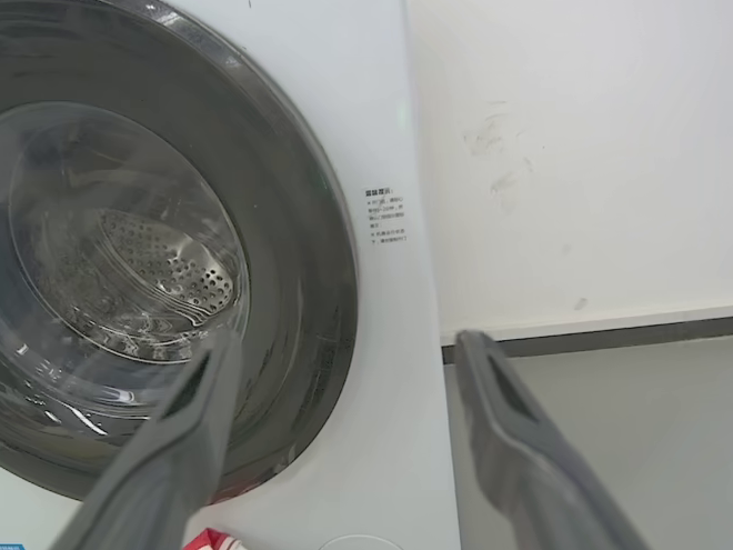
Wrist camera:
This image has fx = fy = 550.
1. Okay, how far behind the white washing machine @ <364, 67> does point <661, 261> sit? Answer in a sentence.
The difference in camera distance, point <661, 261> minus the white washing machine @ <364, 67>, is 25.9 in.
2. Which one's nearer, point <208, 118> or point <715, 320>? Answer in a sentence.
Weighing point <208, 118> against point <715, 320> for camera distance, the nearer is point <208, 118>.
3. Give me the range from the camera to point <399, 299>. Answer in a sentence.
In camera coordinates, point <399, 299> has a depth of 18.9 in.
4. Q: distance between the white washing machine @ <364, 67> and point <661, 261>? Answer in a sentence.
Taking depth into account, the white washing machine @ <364, 67> and point <661, 261> are 34.5 in apart.
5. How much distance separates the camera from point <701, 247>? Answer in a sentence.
In camera coordinates, point <701, 247> has a depth of 41.8 in.
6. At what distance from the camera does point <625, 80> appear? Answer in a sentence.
From the lens, point <625, 80> is about 38.1 in away.
